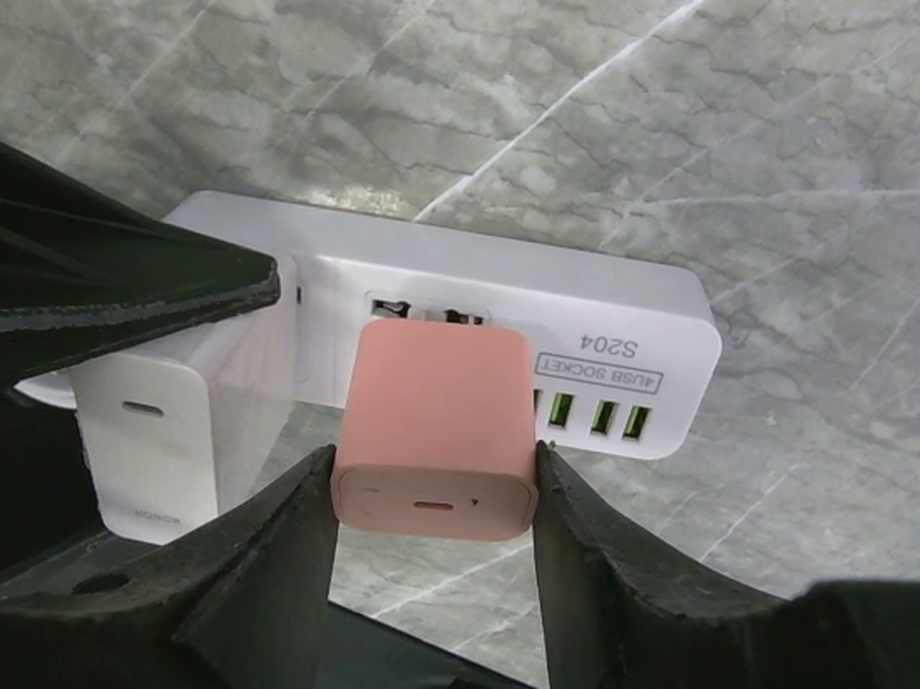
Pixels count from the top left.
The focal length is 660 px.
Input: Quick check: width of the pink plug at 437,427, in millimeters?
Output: Close to 40 mm.
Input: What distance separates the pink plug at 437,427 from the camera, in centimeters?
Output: 13.5 cm, roughly.
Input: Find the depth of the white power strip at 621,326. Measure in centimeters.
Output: That's 17.1 cm.
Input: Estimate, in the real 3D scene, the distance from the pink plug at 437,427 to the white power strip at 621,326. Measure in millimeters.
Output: That's roughly 64 mm.
